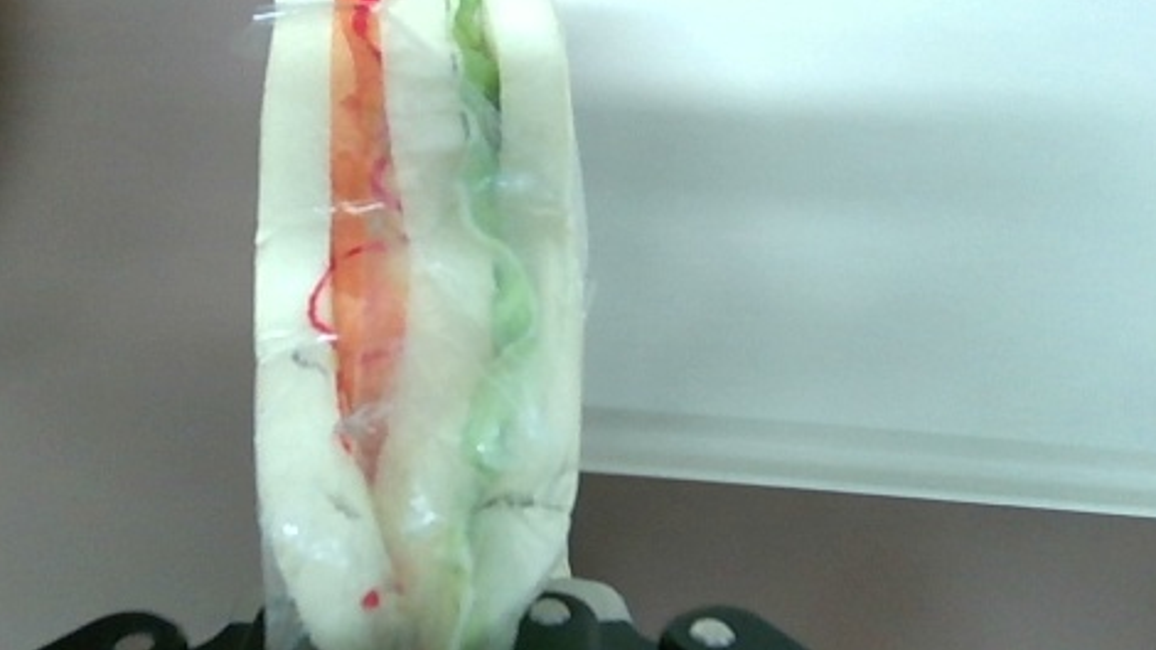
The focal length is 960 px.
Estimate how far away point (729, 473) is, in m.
0.323
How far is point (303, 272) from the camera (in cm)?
11.3
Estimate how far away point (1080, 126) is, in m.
0.291
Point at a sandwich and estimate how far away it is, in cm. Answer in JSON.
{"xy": [421, 345], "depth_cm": 11.1}
